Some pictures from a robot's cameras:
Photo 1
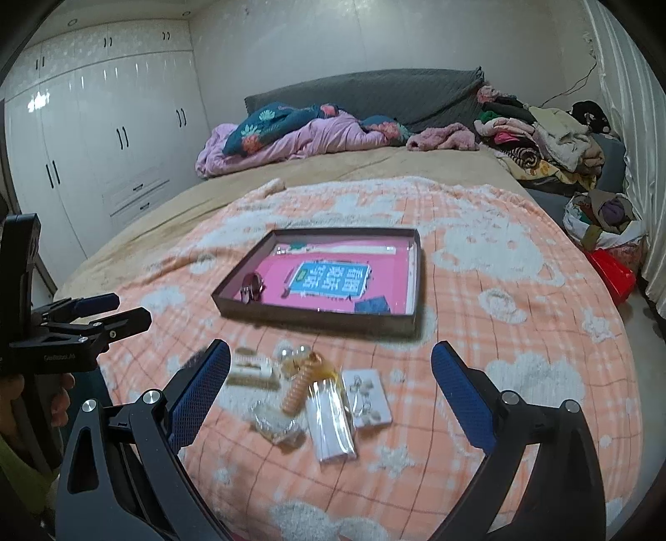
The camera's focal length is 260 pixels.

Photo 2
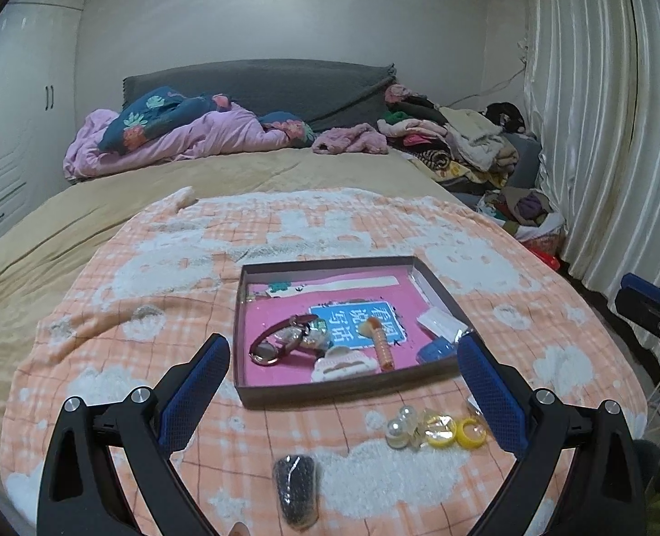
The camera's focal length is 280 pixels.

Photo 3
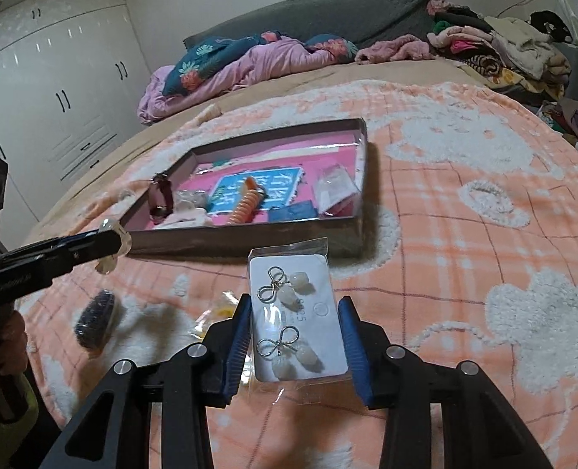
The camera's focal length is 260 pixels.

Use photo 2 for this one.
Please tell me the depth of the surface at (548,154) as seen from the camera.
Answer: It's 137.1 centimeters away.
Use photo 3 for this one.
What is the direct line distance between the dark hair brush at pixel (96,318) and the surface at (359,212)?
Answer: They're about 27.0 centimeters apart.
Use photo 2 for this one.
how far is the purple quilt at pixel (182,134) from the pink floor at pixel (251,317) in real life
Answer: It comes to 129.1 centimeters.
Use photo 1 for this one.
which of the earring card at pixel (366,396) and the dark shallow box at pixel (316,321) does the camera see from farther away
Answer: It's the dark shallow box.
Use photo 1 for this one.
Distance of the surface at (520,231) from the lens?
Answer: Approximately 44.9 centimeters.
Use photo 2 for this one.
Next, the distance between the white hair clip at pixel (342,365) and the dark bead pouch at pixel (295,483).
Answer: Close to 14.3 centimeters.
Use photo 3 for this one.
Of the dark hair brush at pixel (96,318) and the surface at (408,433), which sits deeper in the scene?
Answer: The dark hair brush at pixel (96,318).
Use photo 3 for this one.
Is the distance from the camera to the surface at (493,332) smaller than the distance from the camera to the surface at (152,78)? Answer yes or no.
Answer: yes
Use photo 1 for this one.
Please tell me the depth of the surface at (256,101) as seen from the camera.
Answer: Roughly 202.9 centimeters.
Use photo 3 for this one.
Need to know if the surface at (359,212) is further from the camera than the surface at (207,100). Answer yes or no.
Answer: no
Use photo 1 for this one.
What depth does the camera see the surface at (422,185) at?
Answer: I'd say 74.9 centimeters.
